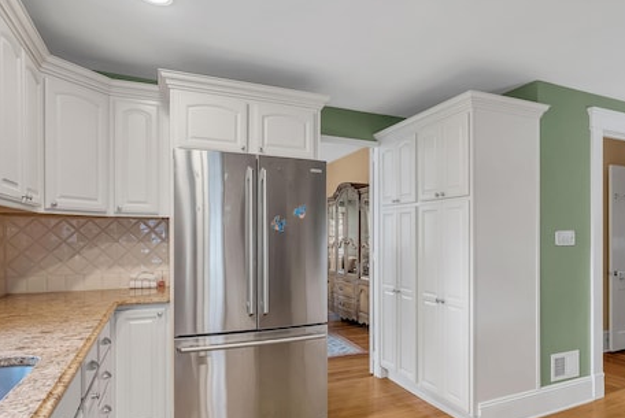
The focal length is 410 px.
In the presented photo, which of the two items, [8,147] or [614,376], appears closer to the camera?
[8,147]

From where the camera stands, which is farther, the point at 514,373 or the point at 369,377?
the point at 369,377

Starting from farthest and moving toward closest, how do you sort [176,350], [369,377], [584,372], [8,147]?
1. [369,377]
2. [584,372]
3. [176,350]
4. [8,147]

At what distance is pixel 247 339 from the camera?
257 cm

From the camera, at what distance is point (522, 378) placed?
2.73m

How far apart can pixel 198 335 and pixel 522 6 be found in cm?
254

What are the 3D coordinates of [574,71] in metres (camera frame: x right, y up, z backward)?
(1.88, 0.98, -2.79)

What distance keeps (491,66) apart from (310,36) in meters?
1.28

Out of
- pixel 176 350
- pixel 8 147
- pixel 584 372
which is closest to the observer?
pixel 8 147

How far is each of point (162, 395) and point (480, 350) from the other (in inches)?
81.4

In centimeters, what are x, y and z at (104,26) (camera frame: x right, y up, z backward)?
(-113, 100, -249)

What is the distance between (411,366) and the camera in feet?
10.8

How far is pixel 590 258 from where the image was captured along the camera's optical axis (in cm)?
304

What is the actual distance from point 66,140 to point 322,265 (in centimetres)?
169

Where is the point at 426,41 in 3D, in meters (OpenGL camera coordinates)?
(0.71, 1.01, -2.49)

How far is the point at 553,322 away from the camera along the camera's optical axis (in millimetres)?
2879

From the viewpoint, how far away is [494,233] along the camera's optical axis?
272 cm

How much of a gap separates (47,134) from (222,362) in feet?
5.38

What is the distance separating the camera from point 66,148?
8.62ft

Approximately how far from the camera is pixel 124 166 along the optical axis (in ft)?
9.36

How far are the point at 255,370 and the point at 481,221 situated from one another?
1.77 meters

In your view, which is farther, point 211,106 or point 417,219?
point 417,219

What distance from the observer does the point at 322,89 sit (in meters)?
3.34
